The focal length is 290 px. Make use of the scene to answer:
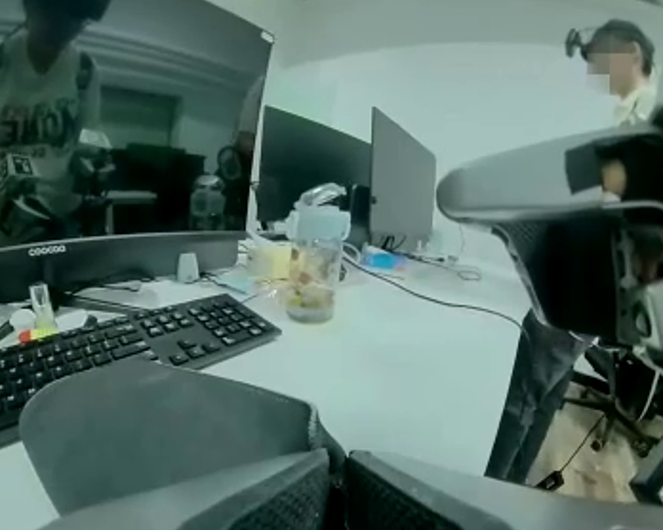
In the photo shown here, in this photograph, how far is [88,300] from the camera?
1.090 feet

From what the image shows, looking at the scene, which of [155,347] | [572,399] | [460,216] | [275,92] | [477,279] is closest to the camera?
[460,216]

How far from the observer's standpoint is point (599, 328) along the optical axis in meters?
0.12

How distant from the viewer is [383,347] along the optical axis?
37.3 centimetres

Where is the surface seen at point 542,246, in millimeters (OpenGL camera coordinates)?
(110, 13, -133)

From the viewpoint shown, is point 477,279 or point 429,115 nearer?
point 477,279

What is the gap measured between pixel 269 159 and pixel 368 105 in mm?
2322

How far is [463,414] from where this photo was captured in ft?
0.81

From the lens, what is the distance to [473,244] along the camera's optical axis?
6.378 ft

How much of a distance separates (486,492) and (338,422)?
0.599 ft

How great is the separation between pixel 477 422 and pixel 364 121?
3.01 metres

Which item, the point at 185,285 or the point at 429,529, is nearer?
the point at 429,529

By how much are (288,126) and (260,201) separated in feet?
0.88

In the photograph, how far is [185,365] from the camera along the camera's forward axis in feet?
0.81

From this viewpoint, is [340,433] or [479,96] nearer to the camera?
[340,433]

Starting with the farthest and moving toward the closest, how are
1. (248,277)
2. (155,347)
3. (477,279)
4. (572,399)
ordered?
(572,399) → (477,279) → (248,277) → (155,347)

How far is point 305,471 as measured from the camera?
3.04 inches

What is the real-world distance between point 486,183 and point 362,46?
3500 mm

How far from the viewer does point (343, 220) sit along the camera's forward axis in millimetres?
409

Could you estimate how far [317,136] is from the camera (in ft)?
3.34

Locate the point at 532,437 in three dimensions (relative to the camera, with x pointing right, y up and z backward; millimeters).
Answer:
(758, -614, -816)

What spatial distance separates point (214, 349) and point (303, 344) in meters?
0.12

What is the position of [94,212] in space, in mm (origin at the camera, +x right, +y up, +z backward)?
(-288, 74, -297)
